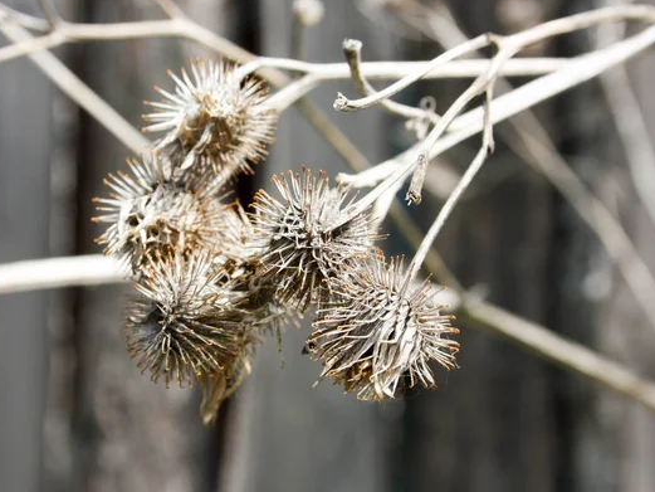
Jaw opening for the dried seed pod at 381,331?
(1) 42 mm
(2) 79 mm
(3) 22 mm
(3) 22 mm

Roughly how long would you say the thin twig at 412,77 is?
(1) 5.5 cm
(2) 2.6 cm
(2) 2.6 cm

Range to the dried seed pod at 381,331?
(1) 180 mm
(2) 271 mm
(1) 180 mm

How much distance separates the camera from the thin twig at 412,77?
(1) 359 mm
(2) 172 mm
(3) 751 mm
(2) 172 mm

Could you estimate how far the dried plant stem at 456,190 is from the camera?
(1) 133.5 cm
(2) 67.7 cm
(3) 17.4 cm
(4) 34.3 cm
(3) 17.4 cm

